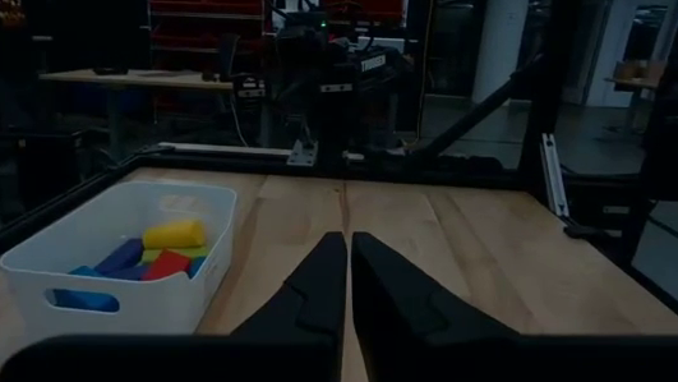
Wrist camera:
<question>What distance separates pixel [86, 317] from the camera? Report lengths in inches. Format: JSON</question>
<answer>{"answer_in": 11.5}</answer>
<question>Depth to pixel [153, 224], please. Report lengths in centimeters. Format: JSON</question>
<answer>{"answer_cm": 46.3}</answer>
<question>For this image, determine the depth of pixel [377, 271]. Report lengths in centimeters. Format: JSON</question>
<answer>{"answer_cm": 8.3}</answer>
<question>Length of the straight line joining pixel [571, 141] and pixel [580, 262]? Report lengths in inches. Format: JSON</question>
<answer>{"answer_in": 160.0}</answer>
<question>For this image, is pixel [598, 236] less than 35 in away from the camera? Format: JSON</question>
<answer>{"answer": true}</answer>
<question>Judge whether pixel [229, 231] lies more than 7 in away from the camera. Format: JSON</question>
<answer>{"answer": true}</answer>
